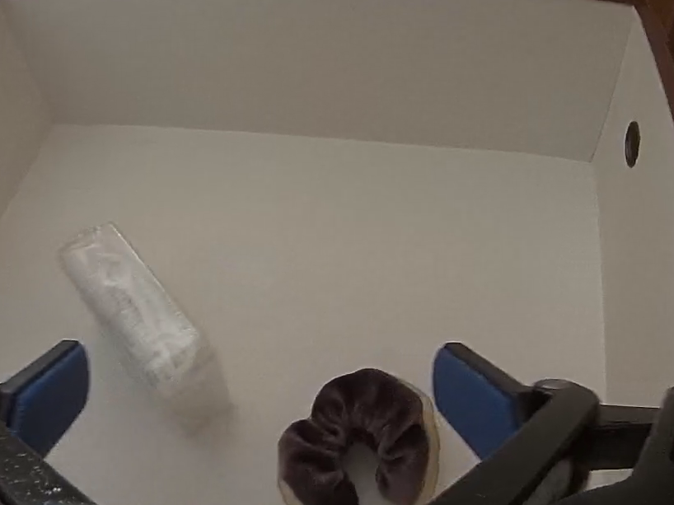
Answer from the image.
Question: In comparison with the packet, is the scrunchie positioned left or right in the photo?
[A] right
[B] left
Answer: A

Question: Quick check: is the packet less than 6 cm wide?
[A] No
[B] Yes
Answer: B

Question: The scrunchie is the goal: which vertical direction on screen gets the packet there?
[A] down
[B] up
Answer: A

